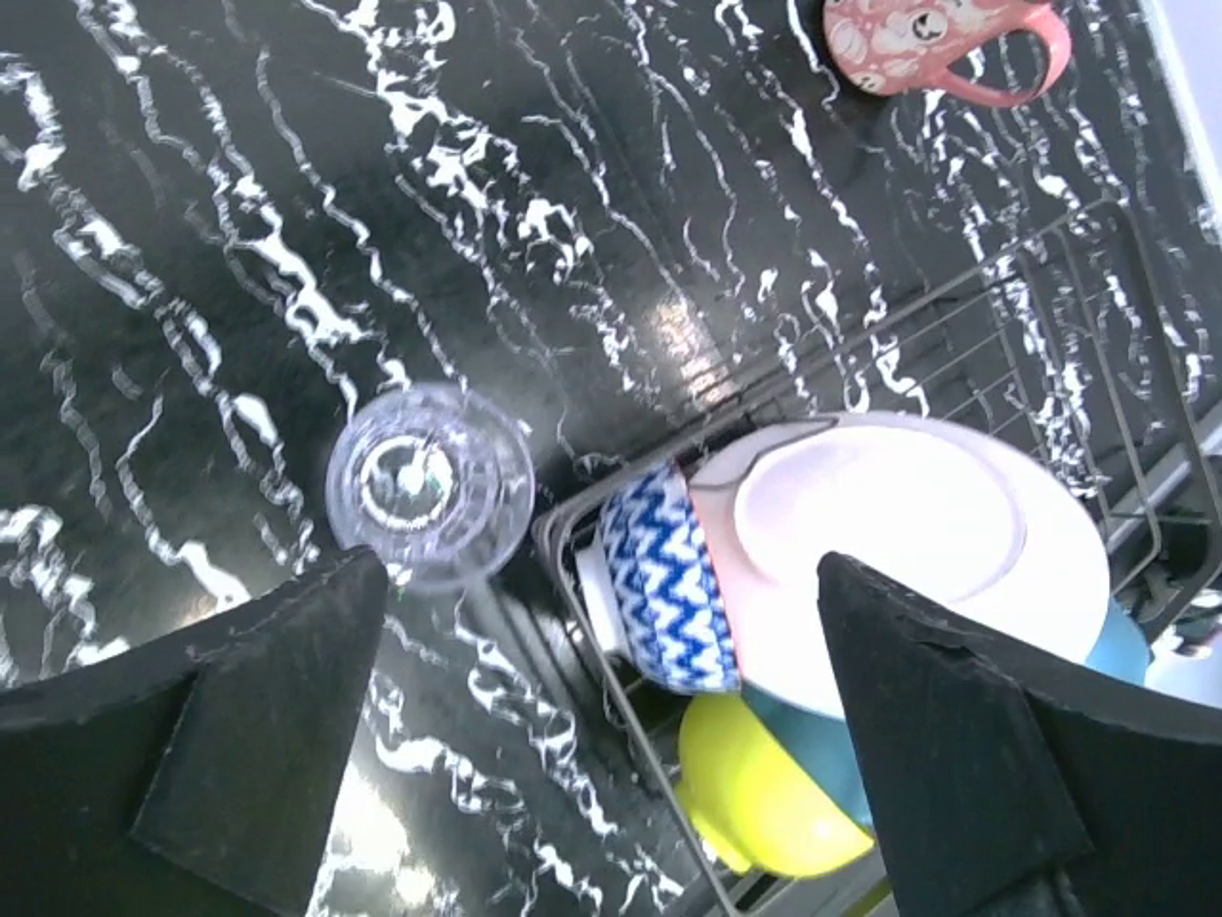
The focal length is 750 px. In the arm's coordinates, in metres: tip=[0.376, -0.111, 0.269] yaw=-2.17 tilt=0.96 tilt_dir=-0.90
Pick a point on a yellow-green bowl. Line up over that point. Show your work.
Yellow-green bowl: at (753, 803)
Going straight down, the gripper lands at: (411, 516)
Gap right in the image ~ 0.138 m
Gap up in the image ~ -0.126 m
Image right, in the arm's axes = (cos(yaw), sin(yaw)) = (cos(-2.17), sin(-2.17)) = (-0.564, -0.826)
Image up, in the arm's axes = (-sin(yaw), cos(yaw)) = (0.826, -0.564)
Move = gap right * image right + gap up * image up = 0.138 * (-0.564, -0.826) + (-0.126) * (0.826, -0.564) = (-0.182, -0.043) m
New position = tip + move = (0.376, -0.111) + (-0.182, -0.043) = (0.194, -0.154) m
Length of the move = sqrt((-0.182)**2 + (-0.043)**2) = 0.187 m
Lined up before the move (within 0.02 m)? 0.187 >= 0.02, so no
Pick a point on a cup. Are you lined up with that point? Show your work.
Cup: at (892, 46)
Going straight down, the gripper lands at: (411, 516)
Gap right in the image ~ 0.264 m
Gap up in the image ~ 0.283 m
Image right, in the arm's axes = (cos(yaw), sin(yaw)) = (cos(-2.17), sin(-2.17)) = (-0.564, -0.826)
Image up, in the arm's axes = (-sin(yaw), cos(yaw)) = (0.826, -0.564)
Move = gap right * image right + gap up * image up = 0.264 * (-0.564, -0.826) + 0.283 * (0.826, -0.564) = (0.085, -0.378) m
New position = tip + move = (0.376, -0.111) + (0.085, -0.378) = (0.461, -0.489) m
Length of the move = sqrt(0.085**2 + (-0.378)**2) = 0.387 m
Lined up (within 0.02 m)? 0.387 >= 0.02, so no
